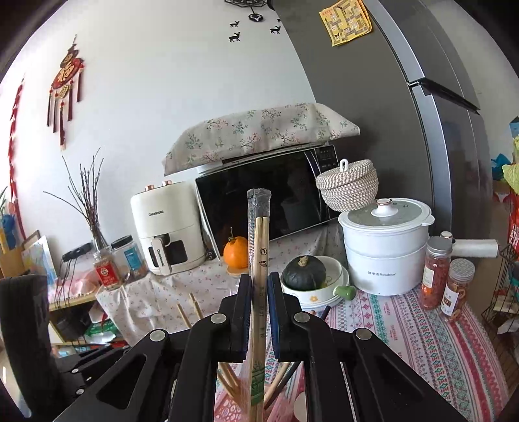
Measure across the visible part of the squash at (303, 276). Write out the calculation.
True size ≈ 7.8 cm
Opposite edges: (303, 255), (303, 290)
Size in pixels = 290 − 255 = 35 px
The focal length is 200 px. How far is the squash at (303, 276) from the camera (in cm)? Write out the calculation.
Distance = focal length × true size ÷ size in pixels = 200 × 7.8 ÷ 35 = 44.6 cm
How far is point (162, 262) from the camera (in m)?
0.541
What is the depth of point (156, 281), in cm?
59.4
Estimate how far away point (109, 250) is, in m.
0.576
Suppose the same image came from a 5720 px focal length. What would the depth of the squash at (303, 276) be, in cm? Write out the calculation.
Distance = focal length × true size ÷ size in pixels = 5720 × 7.8 ÷ 35 = 1274.7 cm
